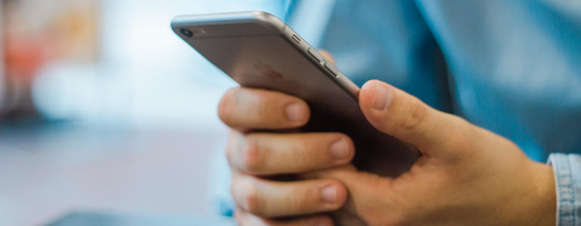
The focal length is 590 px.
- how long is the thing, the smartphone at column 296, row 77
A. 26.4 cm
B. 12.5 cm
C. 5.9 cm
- B. 12.5 cm
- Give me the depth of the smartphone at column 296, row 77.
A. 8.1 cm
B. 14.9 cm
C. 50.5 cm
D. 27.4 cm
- D. 27.4 cm
